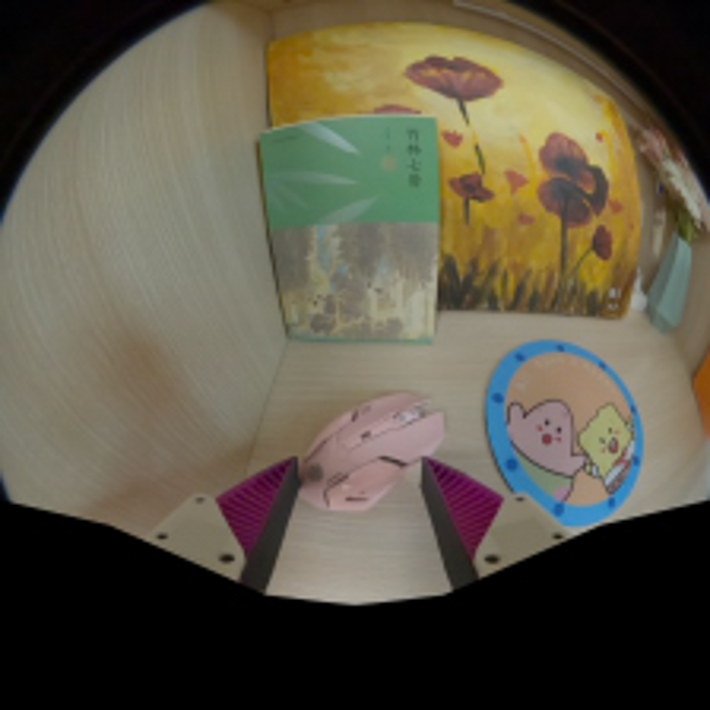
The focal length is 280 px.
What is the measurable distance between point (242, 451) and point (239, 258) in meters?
0.17

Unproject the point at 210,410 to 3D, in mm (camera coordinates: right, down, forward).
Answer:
(-105, 41, 179)

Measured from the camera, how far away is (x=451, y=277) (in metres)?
0.29

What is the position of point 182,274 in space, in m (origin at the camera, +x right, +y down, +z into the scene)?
(-0.110, -0.051, 0.146)

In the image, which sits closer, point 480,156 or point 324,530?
point 324,530

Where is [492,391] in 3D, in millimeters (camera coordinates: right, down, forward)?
(131, 36, 240)

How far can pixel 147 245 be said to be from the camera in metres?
0.11

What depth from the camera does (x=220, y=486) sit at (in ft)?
0.58

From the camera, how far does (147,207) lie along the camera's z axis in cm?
10.3

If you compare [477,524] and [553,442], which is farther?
[553,442]

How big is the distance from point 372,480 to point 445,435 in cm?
8.1

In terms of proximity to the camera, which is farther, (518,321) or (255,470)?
(518,321)

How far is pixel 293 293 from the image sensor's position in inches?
11.28

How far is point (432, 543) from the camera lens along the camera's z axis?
158 millimetres

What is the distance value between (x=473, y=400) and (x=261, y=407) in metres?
0.20

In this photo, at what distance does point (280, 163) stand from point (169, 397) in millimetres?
224

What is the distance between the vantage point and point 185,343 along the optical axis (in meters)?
0.15

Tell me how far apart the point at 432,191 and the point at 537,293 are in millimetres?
186

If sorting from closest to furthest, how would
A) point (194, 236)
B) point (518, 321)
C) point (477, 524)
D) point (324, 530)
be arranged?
point (477, 524) → point (194, 236) → point (324, 530) → point (518, 321)

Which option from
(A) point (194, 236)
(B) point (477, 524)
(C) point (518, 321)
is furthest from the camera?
(C) point (518, 321)

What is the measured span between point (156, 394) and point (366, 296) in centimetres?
21.0

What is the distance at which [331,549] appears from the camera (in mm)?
164

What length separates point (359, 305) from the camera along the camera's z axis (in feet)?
0.93
